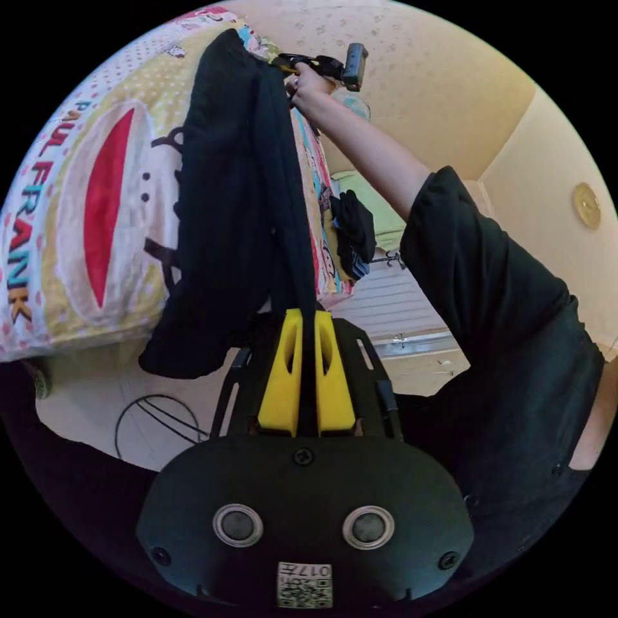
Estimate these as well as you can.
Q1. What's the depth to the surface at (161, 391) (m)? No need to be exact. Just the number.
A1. 0.58

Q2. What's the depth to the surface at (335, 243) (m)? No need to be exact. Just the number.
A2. 0.78

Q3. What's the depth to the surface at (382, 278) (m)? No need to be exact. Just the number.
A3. 2.08

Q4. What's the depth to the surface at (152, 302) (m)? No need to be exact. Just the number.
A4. 0.12

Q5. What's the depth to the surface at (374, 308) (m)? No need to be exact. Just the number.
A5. 2.20

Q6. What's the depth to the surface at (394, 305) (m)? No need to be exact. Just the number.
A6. 2.10

